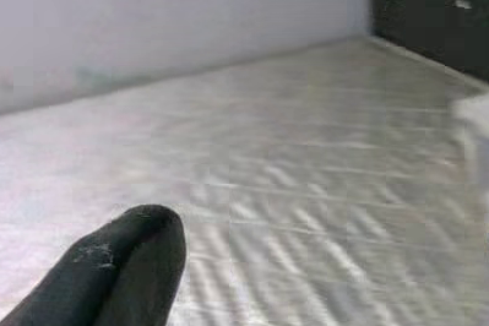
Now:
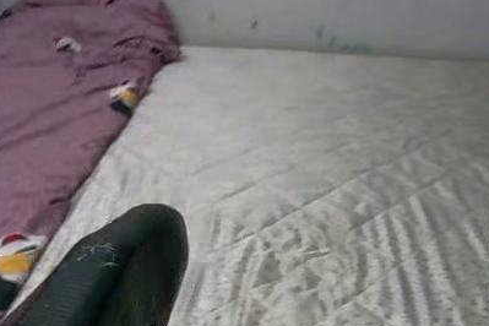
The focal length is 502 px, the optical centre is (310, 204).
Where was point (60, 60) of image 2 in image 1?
out of view
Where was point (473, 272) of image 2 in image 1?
[285, 290]
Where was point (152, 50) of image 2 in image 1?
out of view
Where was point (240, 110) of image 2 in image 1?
[7, 191]
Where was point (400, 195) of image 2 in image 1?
[198, 230]
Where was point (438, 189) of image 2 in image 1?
[235, 209]
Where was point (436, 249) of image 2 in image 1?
[244, 277]
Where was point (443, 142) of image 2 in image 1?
[235, 156]
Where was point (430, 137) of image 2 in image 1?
[222, 155]
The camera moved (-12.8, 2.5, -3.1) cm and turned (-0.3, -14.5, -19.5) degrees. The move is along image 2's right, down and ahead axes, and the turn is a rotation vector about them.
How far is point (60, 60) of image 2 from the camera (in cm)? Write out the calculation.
Same point in image 1: out of view, so can't triangulate
Estimated depth ~ 111.3 cm
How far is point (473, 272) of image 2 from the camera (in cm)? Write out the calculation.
Same point in image 1: (285, 290)
Lens distortion: small
With the camera's turn undone = (285, 290) rotated by (0.3, 14.5, 19.5) degrees = (383, 297)
Disparity in x = 383 - 473 = -90 px
Pixels from centre = 383 - 310 = 73 px
Depth = (focal length * move right - pixels from centre * move ahead) / disparity = (502 * (-12.8) - 73 * (-3.1)) / (-90) = (-6425.6 - (-226.3)) / (-90) = -6199.3 / (-90) = 68.9 cm
